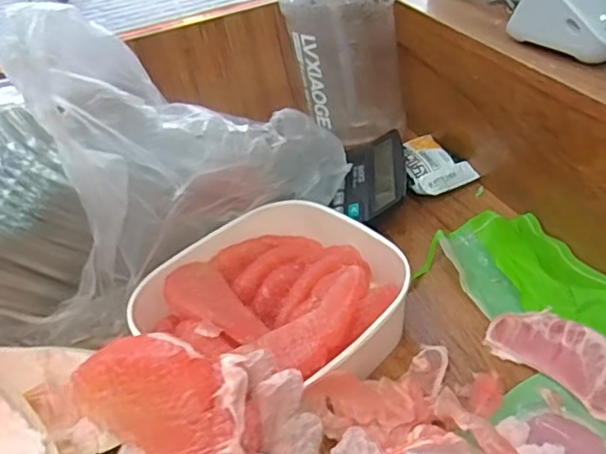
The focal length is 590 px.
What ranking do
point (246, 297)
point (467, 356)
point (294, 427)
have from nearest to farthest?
point (294, 427), point (467, 356), point (246, 297)

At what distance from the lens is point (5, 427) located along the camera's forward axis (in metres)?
0.37

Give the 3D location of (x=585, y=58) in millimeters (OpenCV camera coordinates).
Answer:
(203, -122, 391)

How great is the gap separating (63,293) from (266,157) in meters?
0.17

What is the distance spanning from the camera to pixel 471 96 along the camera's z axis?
51.4 cm

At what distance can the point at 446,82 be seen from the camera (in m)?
0.54

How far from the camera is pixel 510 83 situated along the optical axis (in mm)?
449

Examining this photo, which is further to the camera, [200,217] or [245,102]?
[245,102]

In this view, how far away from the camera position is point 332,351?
0.37 meters

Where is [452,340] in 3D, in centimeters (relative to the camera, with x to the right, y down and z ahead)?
(11.0, 8.3, 42.8)

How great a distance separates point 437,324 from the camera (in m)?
0.44

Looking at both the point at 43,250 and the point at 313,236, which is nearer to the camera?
the point at 43,250

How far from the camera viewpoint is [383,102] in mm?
607

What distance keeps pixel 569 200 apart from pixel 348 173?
0.21 m

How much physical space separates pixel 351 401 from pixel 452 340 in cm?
10.0

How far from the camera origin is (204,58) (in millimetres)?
606

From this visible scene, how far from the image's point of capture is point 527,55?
42.8cm

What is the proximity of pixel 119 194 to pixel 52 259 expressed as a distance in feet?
0.24

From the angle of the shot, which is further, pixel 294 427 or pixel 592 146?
pixel 592 146

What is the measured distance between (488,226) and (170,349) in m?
0.31

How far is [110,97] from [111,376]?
0.18 metres

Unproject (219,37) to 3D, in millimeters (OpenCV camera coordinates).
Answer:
(-77, -186, 599)

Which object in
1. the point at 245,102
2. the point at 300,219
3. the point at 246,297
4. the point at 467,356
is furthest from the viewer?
the point at 245,102
